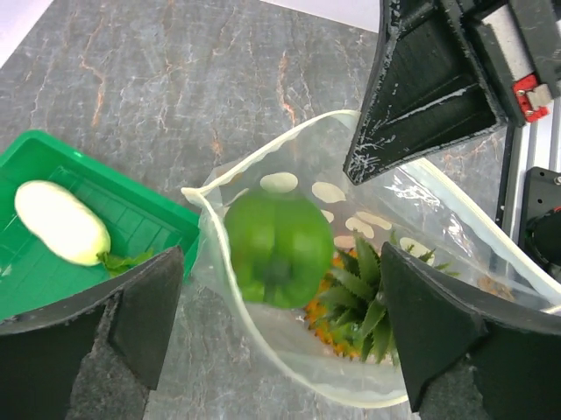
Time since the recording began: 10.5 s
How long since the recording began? 10.5 seconds
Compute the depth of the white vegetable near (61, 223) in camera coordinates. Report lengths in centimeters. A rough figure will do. 36 centimetres
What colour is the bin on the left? Green
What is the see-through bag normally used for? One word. Carrying
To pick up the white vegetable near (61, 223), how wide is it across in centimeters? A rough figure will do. 6 centimetres
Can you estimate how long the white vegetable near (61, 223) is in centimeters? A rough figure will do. 12 centimetres
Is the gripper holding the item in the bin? No, it isn't touching it
